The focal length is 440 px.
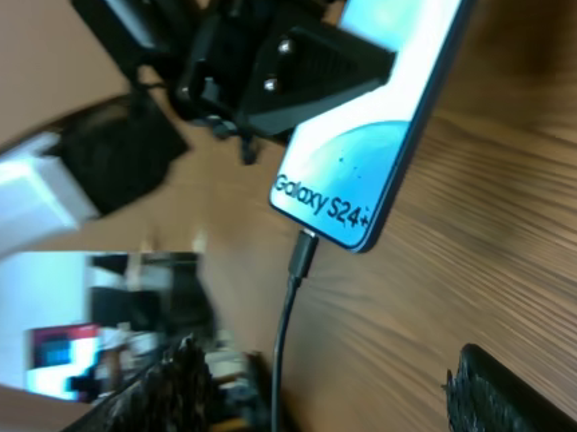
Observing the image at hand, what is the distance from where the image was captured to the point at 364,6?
187mm

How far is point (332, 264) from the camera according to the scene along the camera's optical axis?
1.428ft

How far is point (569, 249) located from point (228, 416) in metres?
0.417

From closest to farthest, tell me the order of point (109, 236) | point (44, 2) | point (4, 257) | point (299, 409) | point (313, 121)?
point (313, 121), point (4, 257), point (299, 409), point (44, 2), point (109, 236)

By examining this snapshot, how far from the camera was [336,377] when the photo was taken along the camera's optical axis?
0.422 m

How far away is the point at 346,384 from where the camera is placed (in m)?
0.405

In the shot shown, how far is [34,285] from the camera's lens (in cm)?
367.5

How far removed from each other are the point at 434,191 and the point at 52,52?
755mm

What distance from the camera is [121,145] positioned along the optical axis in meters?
0.279

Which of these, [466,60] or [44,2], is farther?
[44,2]

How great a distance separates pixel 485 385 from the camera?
73 millimetres

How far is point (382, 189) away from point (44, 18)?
0.817 meters

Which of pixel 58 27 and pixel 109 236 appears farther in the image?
pixel 109 236

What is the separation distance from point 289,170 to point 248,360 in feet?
1.596

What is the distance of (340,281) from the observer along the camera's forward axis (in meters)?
0.420

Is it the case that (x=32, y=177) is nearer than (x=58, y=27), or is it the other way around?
(x=32, y=177)

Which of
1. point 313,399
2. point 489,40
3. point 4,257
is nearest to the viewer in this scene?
point 489,40

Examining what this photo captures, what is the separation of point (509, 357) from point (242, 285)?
1.638 feet

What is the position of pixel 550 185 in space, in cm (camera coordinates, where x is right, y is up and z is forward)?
(14.0, 1.6, 21.6)

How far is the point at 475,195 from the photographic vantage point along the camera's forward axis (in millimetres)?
265

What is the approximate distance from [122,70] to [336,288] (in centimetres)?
26.7

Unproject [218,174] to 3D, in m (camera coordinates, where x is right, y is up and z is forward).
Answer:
(-0.130, 0.081, 0.857)

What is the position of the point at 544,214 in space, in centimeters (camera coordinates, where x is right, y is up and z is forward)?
(13.8, 0.1, 22.0)
